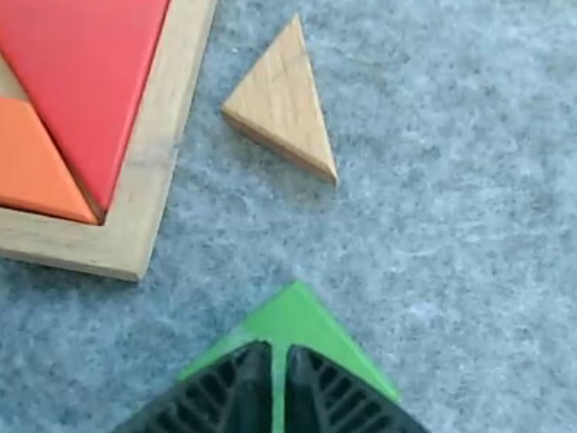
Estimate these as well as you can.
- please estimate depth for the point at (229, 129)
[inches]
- I'd say 6.7 inches.
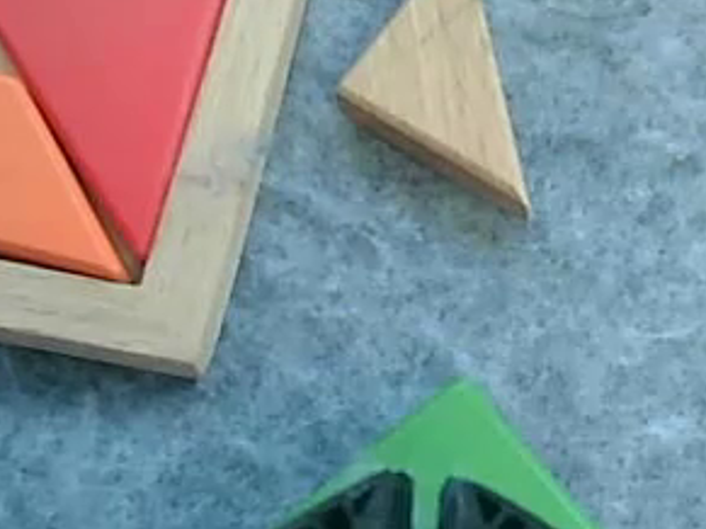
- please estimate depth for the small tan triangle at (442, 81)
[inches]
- I'd say 6.3 inches.
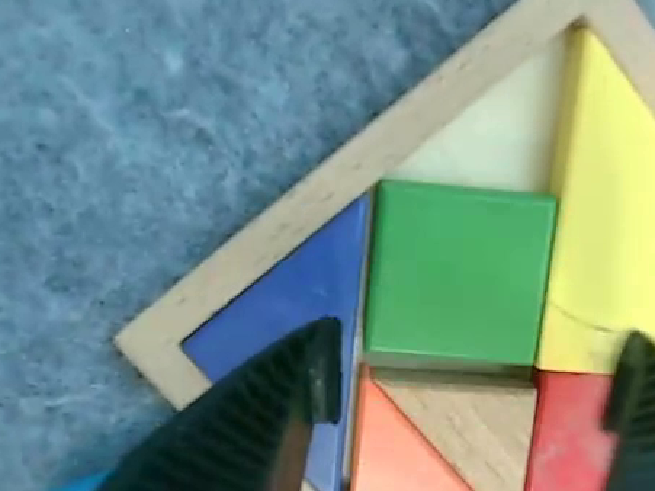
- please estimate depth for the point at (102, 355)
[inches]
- I'd say 5.7 inches.
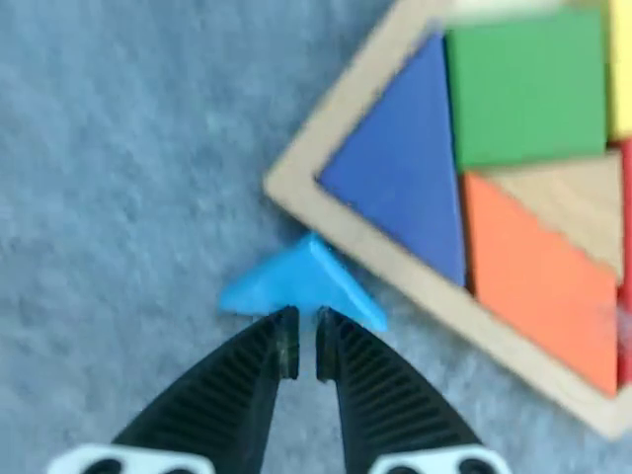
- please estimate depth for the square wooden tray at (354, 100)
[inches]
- I'd say 4.2 inches.
